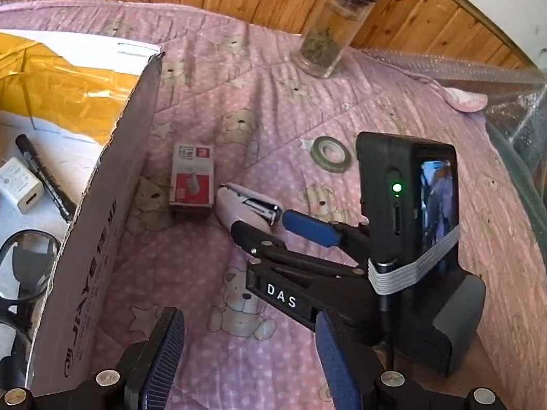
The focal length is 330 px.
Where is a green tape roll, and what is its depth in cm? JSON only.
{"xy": [330, 150], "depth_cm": 37.5}
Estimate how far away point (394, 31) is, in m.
0.510
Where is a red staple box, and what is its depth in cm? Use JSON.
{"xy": [191, 179], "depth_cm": 28.0}
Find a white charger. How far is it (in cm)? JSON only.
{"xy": [18, 187], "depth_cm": 22.0}
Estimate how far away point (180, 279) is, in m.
0.252
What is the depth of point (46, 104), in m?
0.240
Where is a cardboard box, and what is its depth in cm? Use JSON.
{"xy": [103, 219], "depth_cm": 17.0}
